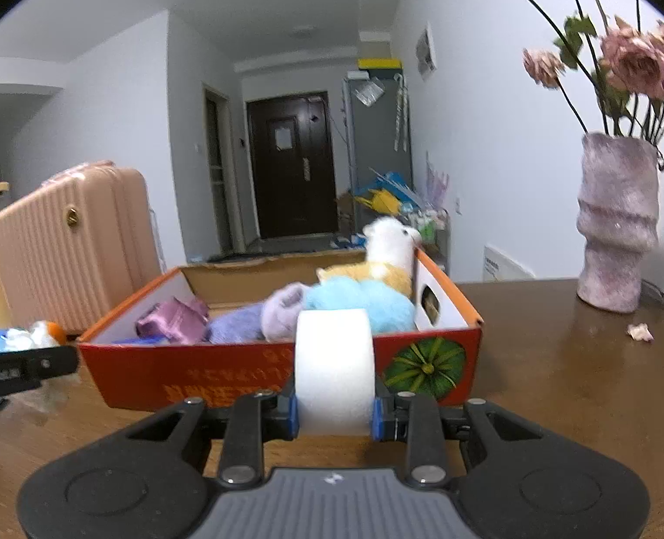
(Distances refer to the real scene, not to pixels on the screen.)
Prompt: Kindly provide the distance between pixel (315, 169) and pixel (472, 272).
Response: 3449 millimeters

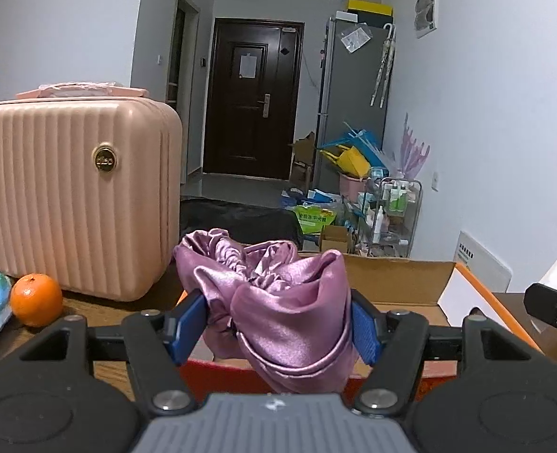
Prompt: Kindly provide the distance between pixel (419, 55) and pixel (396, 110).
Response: 570 millimeters

